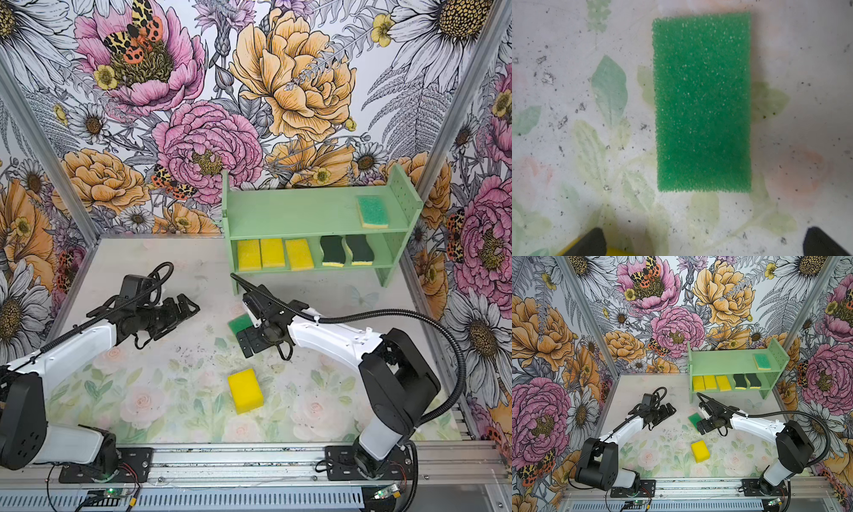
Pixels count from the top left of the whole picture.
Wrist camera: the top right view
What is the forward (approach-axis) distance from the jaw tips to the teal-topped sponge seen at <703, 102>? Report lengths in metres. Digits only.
0.070
